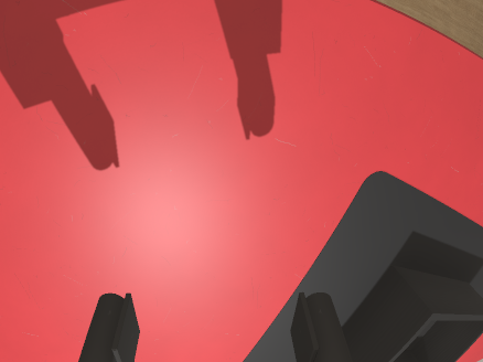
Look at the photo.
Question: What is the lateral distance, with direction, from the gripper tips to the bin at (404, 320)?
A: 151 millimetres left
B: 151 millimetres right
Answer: B: 151 millimetres right

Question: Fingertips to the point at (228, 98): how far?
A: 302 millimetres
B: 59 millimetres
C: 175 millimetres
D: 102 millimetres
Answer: D: 102 millimetres

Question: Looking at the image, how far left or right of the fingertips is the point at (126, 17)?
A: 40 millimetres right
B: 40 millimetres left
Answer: B: 40 millimetres left

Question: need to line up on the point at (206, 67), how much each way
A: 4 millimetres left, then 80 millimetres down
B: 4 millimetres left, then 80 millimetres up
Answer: B: 4 millimetres left, then 80 millimetres up

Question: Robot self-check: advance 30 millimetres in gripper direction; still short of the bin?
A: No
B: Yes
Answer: B: Yes

